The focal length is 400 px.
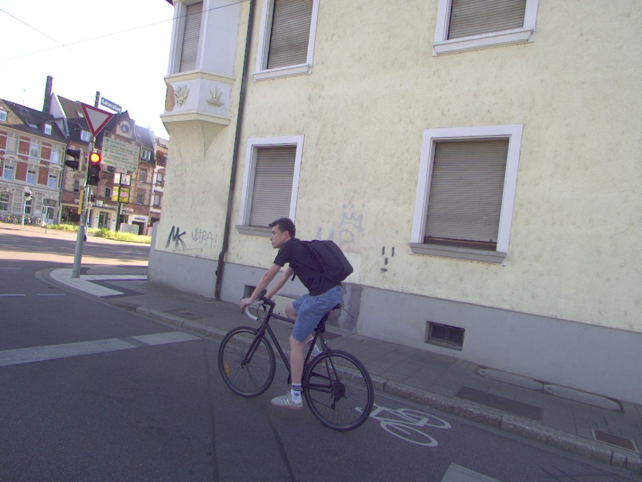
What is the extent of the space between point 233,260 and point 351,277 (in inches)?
233

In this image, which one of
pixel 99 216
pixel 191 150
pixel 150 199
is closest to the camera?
pixel 191 150

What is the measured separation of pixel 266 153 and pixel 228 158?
3.24 ft

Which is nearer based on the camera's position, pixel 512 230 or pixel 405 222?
pixel 512 230

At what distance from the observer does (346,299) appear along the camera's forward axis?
351 centimetres

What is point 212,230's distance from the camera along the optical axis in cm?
934

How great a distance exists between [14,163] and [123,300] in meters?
54.8

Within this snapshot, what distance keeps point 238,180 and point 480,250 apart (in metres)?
5.37

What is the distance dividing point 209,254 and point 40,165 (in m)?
55.1

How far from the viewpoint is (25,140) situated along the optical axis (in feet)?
165

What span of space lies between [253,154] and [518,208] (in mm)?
5488

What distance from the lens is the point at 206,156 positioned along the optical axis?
9573 mm

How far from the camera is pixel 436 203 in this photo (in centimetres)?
686

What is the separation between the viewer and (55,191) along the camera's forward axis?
176 feet

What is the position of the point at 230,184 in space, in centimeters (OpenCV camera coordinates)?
(-209, -125, 913)

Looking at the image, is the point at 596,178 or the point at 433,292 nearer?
the point at 596,178

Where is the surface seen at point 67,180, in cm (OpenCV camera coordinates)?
(-3521, -813, 5484)

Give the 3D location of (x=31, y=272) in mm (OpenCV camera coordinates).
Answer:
(-7547, 804, 10208)

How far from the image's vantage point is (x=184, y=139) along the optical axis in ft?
32.2

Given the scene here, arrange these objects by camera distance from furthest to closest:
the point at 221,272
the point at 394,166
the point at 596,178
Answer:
the point at 221,272, the point at 394,166, the point at 596,178

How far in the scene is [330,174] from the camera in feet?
25.4

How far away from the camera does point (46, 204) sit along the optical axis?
53.1 meters
